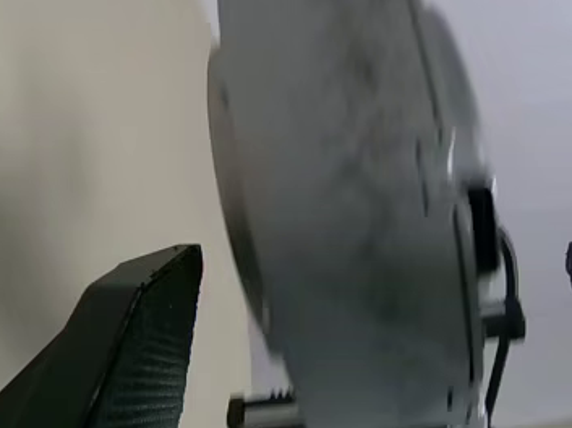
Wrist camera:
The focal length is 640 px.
the motor housing at <347, 187> distance from viewpoint: 0.085 metres
the surface at <264, 33> depth from viewpoint: 0.092 metres
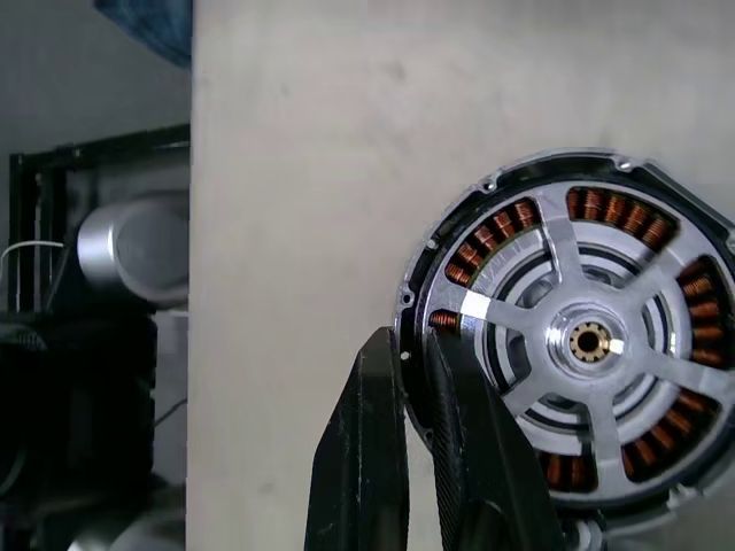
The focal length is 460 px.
the surface at <578, 250> distance from viewpoint: 0.094 metres
the motor housing at <593, 207> depth from viewpoint: 0.096 metres
